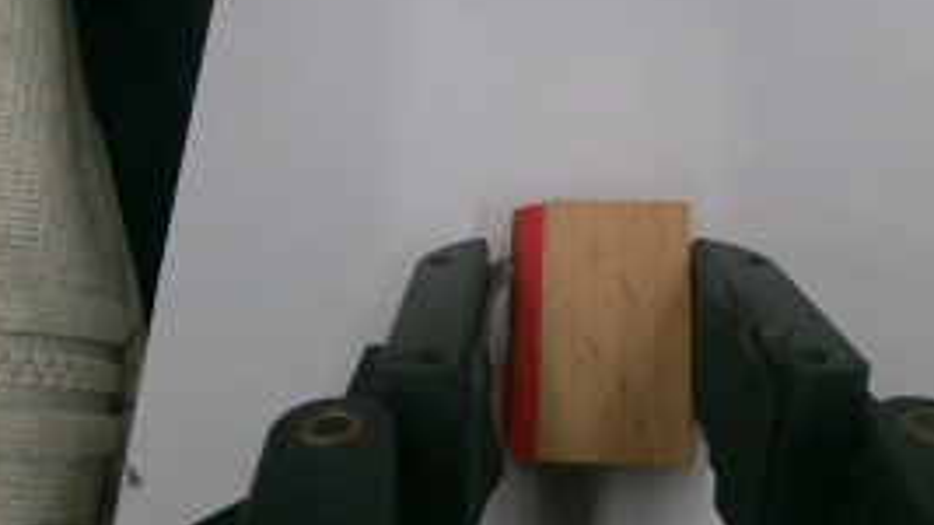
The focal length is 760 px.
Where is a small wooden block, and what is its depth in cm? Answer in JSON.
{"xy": [610, 337], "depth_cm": 8.6}
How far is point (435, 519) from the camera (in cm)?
7.0
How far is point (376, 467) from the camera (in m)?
0.060
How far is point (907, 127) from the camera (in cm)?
12.3
